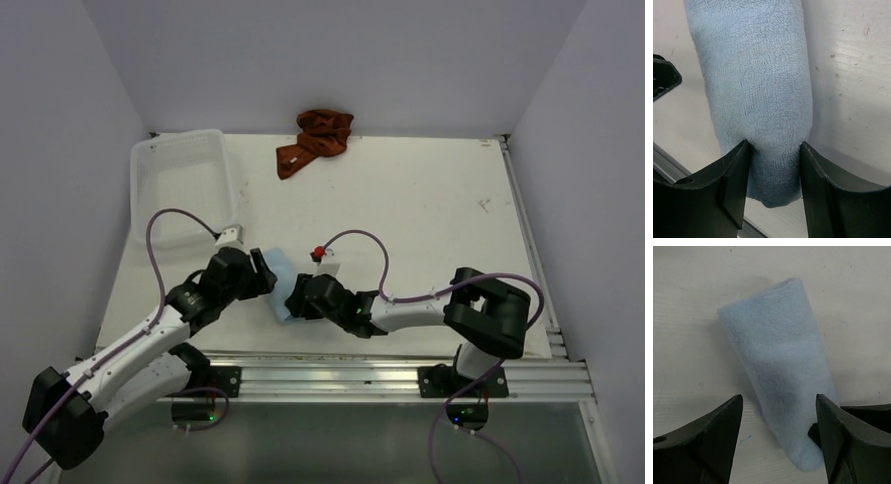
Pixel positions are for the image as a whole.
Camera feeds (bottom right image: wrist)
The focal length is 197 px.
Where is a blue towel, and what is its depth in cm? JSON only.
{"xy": [777, 363], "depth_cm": 16.2}
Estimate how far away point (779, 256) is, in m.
0.226
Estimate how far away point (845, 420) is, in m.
0.093
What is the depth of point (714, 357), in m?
0.203
